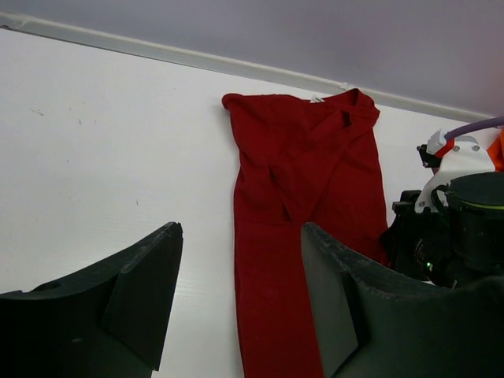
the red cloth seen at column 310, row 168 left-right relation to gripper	right
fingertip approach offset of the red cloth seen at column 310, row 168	23.3 cm
